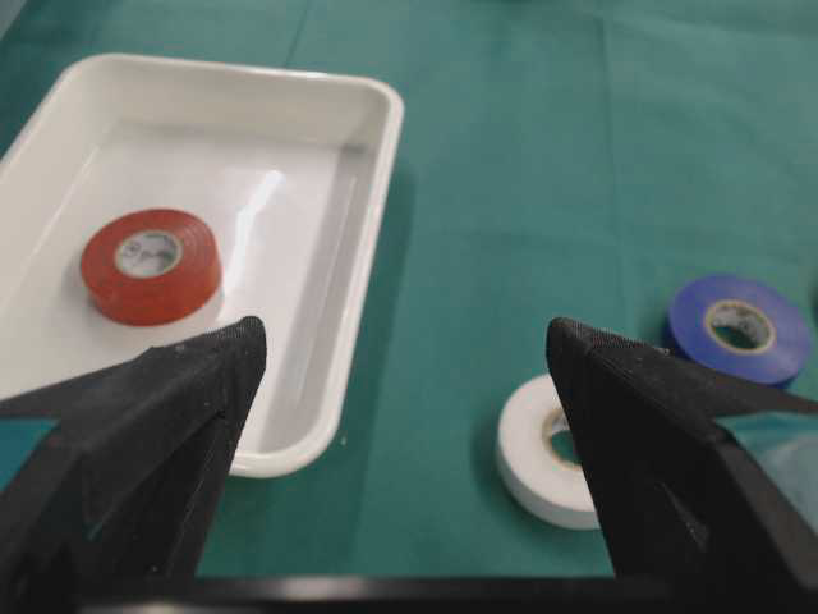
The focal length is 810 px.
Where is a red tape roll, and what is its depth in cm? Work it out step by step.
Pixel: (151, 269)
Edges: (87, 285), (216, 249)
Size in pixels = √((216 - 87)² + (285 - 249)²) = 134 px
Physical size ≈ 7.1 cm
Depth = focal length × physical size / size in pixels = 810 × 7.1 / 134 = 42.9 cm
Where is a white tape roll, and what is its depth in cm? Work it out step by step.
Pixel: (550, 486)
Edges: (515, 392), (558, 525)
Size in pixels = √((558 - 515)² + (525 - 392)²) = 140 px
Physical size ≈ 6.6 cm
Depth = focal length × physical size / size in pixels = 810 × 6.6 / 140 = 38.2 cm
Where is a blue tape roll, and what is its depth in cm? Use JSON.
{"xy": [717, 307], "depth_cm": 44.4}
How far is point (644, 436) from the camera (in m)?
0.112
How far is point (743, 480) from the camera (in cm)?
8.9
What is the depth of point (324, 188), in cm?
52.3
